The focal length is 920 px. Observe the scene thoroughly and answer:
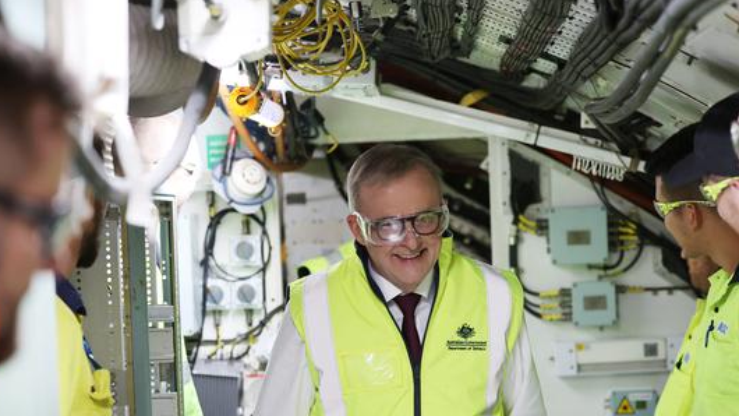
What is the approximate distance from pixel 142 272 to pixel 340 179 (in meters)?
3.21

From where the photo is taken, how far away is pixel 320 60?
12.1 feet

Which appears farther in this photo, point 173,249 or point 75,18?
point 173,249

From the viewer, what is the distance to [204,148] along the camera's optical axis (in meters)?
5.46

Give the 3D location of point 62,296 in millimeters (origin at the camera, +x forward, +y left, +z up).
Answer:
(2251, 751, -216)

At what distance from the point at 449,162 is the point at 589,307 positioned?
195 centimetres

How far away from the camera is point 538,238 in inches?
184

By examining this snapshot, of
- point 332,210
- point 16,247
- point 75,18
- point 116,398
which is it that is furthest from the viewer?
point 332,210

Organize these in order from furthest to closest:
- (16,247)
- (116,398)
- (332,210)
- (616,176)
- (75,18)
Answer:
(332,210) → (616,176) → (116,398) → (75,18) → (16,247)

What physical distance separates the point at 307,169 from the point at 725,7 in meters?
4.21

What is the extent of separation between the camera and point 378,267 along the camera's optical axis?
9.17 feet

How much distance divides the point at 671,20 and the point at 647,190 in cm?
291

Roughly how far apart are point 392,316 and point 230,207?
2982 millimetres

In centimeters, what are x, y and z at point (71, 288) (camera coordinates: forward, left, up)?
(235, 76, -20)

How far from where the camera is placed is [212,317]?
5563mm

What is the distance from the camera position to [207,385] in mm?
5478

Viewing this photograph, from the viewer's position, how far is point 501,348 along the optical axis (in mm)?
2707

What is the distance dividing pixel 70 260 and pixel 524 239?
10.6 ft

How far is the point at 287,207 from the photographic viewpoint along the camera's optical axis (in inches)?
233

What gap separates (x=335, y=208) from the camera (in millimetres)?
5867

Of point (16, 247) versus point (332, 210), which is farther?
point (332, 210)

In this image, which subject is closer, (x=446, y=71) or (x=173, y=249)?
(x=173, y=249)

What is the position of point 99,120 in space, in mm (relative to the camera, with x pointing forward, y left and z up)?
(1375, 402, 130)
